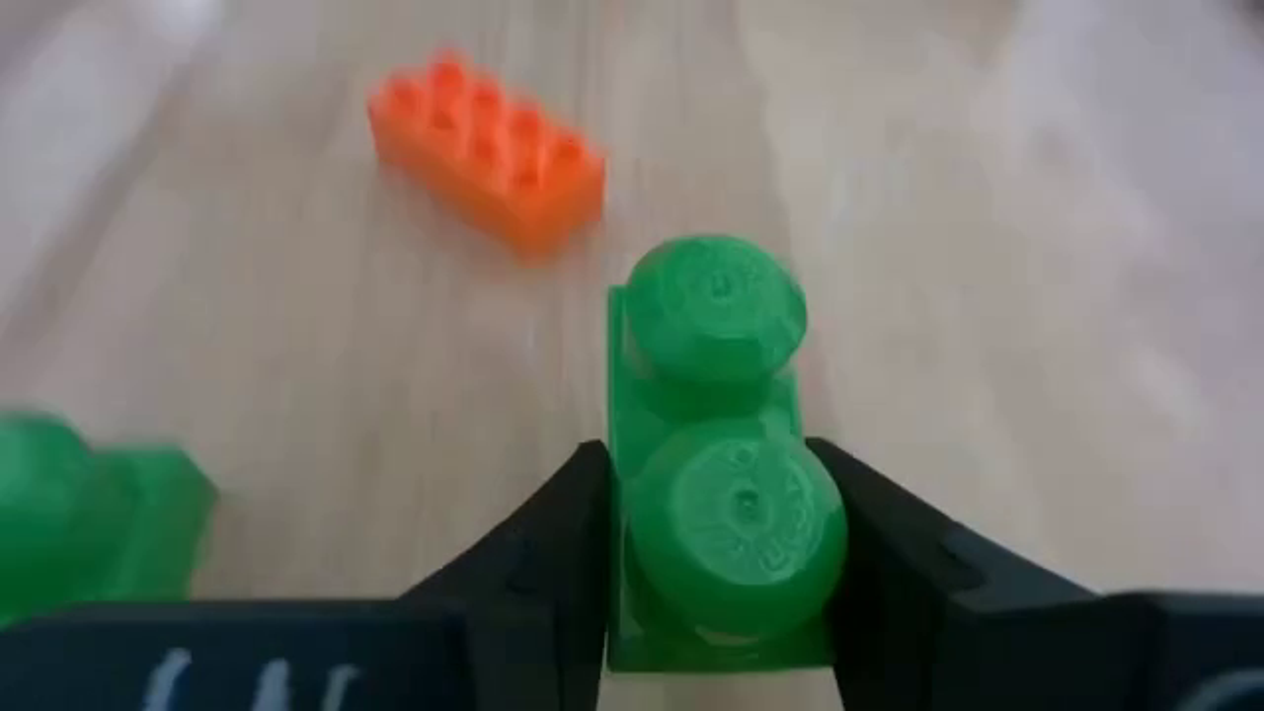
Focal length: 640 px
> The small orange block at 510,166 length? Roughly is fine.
7 centimeters.
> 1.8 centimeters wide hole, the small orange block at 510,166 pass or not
No.
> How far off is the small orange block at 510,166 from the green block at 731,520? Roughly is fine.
12 centimeters.
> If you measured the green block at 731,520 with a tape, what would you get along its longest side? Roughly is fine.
6 centimeters.
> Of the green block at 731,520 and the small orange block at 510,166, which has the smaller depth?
The green block.
